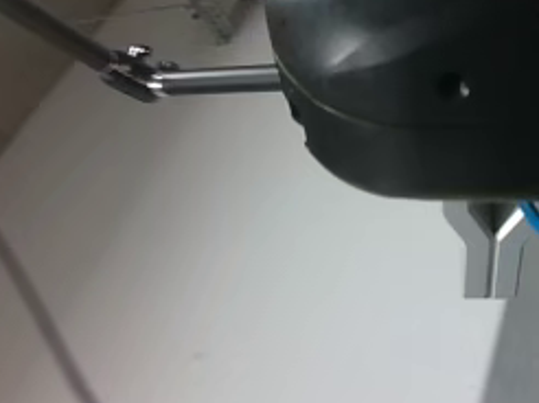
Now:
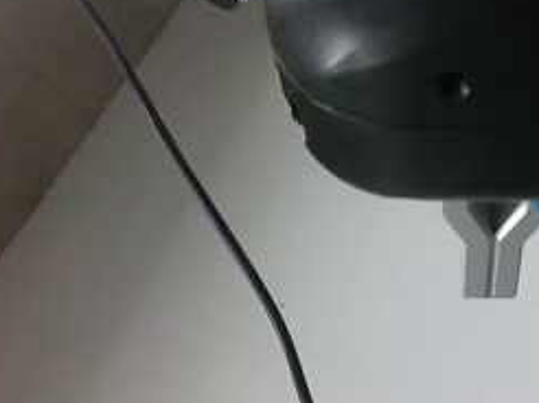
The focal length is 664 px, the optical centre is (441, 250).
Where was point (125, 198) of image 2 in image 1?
[38, 229]
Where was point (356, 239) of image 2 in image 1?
[274, 291]
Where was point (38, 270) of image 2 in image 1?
out of view
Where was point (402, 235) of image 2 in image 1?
[320, 290]
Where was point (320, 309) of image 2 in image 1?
[235, 362]
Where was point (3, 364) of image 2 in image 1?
out of view
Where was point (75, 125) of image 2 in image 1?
out of view
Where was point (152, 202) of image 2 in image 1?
[66, 236]
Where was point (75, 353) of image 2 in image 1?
out of view
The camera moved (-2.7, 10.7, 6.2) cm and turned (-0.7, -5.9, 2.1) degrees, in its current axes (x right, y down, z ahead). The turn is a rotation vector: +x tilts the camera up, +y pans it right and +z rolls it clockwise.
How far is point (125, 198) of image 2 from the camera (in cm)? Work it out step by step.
In image 1: (38, 229)
Lens distortion: small
Corrected for the turn = (38, 229) rotated by (0.7, 5.9, -2.1) degrees = (126, 235)
Parallax in y = 235 - 198 = 37 px
Pixels from centre = 235 - 250 = -15 px
Depth = (focal length * move down - pixels from centre * move ahead) / parallax = (664 * 10.7 - (-15) * 6.2) / 37 = (7104.8 - (-93)) / 37 = 7197.8 / 37 = 194.5 cm
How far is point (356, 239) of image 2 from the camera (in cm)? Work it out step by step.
In image 1: (274, 291)
Lens distortion: small
Corrected for the turn = (274, 291) rotated by (0.7, 5.9, -2.1) degrees = (347, 287)
Parallax in y = 287 - 239 = 48 px
Pixels from centre = 287 - 250 = 37 px
Depth = (focal length * move down - pixels from centre * move ahead) / parallax = (664 * 10.7 - 37 * 6.2) / 48 = (7104.8 - 229.4) / 48 = 6875.4 / 48 = 143.2 cm
